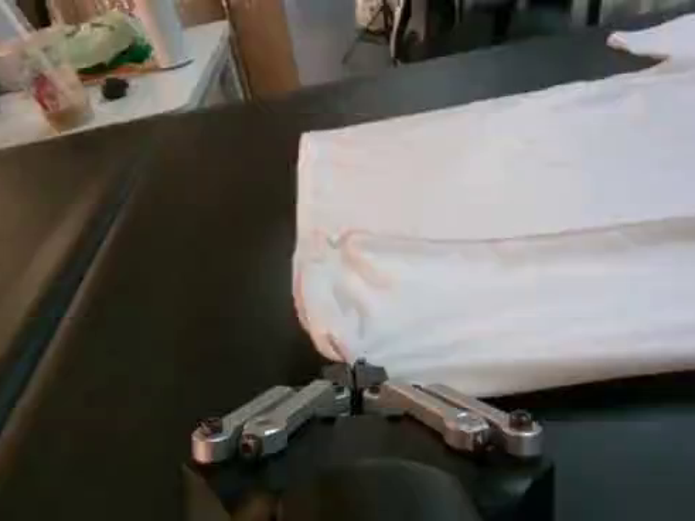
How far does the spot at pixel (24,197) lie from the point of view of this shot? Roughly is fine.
52 cm
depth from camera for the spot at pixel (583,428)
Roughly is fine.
21 cm
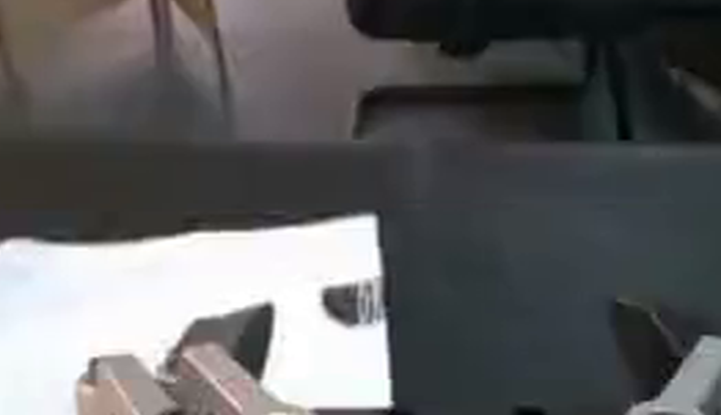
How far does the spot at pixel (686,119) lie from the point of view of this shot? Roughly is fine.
196 cm
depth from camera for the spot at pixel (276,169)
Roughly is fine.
48 cm
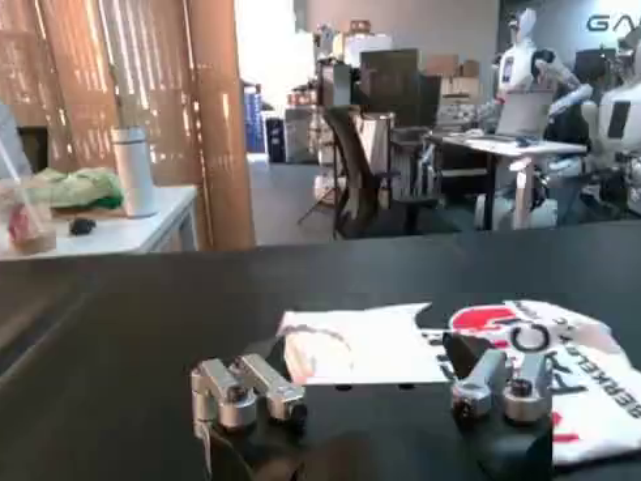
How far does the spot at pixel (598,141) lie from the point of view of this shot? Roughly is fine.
199 cm
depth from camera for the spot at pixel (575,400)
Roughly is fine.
32 cm
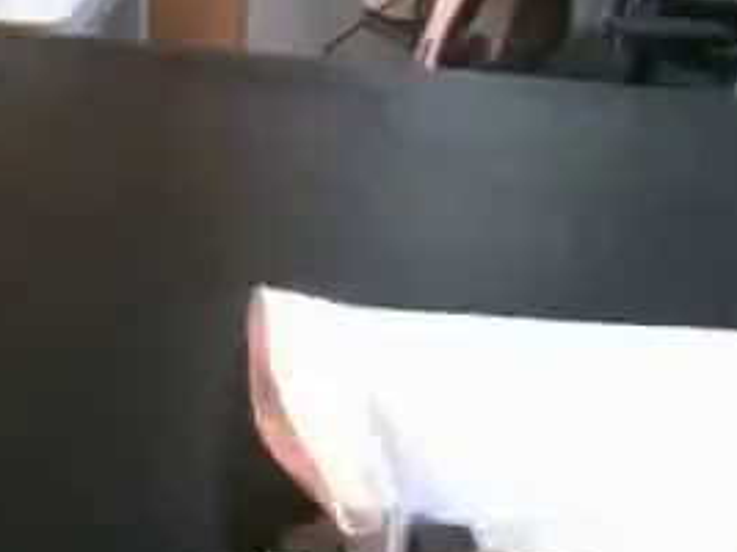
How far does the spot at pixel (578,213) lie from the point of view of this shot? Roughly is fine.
40 cm
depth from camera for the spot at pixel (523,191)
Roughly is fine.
41 cm
